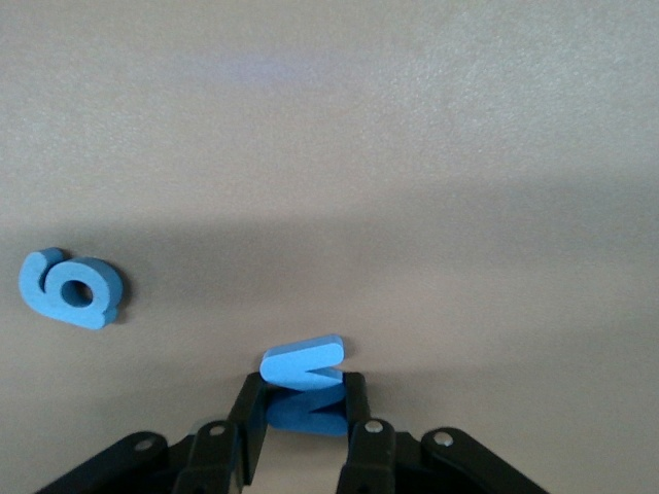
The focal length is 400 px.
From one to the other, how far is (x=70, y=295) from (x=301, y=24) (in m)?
0.127

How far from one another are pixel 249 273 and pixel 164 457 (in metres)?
0.065

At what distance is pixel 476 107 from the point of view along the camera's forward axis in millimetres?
137

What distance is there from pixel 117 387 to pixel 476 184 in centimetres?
15.9

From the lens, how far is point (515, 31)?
0.434 ft

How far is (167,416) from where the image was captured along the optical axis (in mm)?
161

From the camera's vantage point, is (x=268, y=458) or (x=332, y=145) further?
(x=268, y=458)

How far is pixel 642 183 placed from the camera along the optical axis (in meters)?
0.141

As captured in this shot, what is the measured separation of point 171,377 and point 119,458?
5.6 cm

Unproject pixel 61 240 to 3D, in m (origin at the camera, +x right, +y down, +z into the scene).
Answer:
(-0.101, -0.003, 0.148)

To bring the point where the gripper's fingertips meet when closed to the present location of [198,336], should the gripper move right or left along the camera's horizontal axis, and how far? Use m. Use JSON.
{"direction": "left", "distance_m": 0.041}

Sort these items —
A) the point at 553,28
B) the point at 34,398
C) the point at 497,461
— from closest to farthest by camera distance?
1. the point at 497,461
2. the point at 553,28
3. the point at 34,398

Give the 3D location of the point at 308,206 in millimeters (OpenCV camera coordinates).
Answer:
(-8, -15, 144)

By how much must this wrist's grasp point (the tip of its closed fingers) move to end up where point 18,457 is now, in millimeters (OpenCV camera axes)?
(-120, 28, 2)

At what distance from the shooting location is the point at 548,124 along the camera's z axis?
0.452ft

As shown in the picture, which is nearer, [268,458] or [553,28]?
[553,28]

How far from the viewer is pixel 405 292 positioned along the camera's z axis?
0.492 ft

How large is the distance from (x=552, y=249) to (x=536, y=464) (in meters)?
0.091

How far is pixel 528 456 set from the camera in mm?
163

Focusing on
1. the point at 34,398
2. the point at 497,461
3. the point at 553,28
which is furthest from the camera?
the point at 34,398

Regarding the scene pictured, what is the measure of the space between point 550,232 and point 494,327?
41mm

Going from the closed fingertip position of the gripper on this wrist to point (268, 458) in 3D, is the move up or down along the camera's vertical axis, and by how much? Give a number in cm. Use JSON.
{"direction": "down", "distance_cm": 2.7}

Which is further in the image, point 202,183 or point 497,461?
point 202,183

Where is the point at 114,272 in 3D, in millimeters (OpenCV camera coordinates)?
(-81, 9, 148)

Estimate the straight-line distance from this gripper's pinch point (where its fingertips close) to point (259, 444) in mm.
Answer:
29

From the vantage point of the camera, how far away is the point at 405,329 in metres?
0.153

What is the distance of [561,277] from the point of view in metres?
0.148
